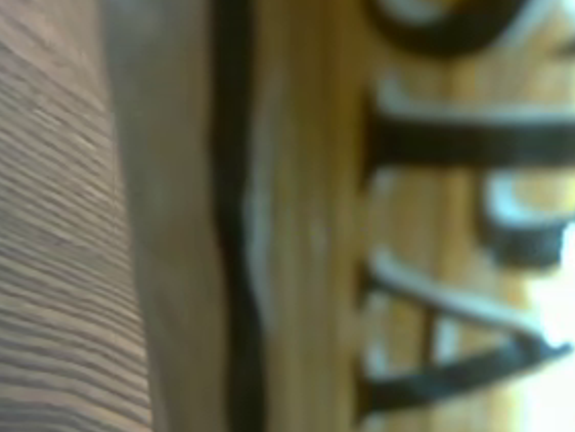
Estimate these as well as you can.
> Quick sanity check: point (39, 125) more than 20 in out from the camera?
no
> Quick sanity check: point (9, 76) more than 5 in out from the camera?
yes
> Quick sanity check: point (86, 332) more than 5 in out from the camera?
yes
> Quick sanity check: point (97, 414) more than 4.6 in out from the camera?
yes
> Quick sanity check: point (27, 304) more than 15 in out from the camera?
no
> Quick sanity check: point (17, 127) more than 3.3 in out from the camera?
yes
